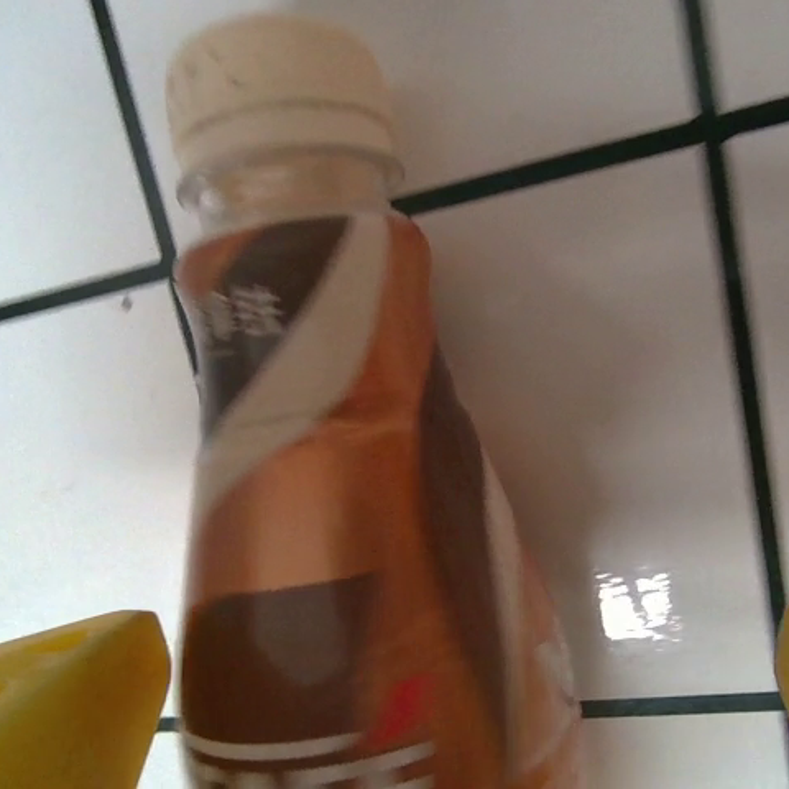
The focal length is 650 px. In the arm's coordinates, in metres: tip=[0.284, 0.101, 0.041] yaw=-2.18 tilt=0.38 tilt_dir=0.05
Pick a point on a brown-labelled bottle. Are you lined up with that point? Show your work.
Brown-labelled bottle: pixel (341, 543)
Going straight down, the gripper lands at: (469, 641)
Gap right in the image: about -0.013 m
Gap up in the image: about 0.019 m
Image right, in the arm's axes = (cos(yaw), sin(yaw)) = (cos(-2.18), sin(-2.18)) = (-0.572, -0.820)
Image up, in the arm's axes = (-sin(yaw), cos(yaw)) = (0.820, -0.572)
Move = gap right * image right + gap up * image up = -0.013 * (-0.572, -0.820) + 0.019 * (0.820, -0.572) = (0.023, 0.000) m
Target = tip + move = (0.284, 0.101) + (0.023, 0.000) = (0.307, 0.101) m
Length of the move = sqrt(0.023^2 + 0.000^2) = 0.023 m
Lined up (within 0.02 m)? 0.023 >= 0.02, so no
